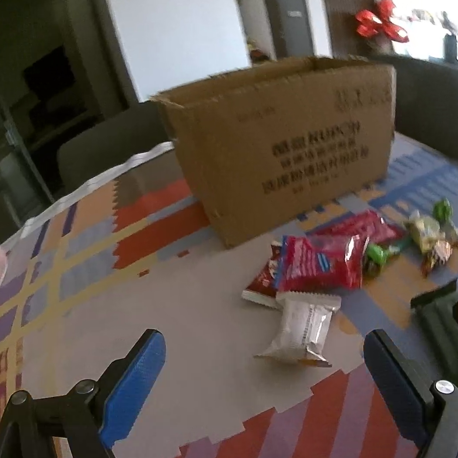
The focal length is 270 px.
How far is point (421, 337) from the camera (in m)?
0.171
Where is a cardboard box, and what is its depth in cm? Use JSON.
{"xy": [271, 142], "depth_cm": 21.2}
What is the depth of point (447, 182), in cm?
29.1
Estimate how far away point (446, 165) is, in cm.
31.9
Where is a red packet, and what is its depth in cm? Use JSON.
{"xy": [314, 262], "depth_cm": 20.2}
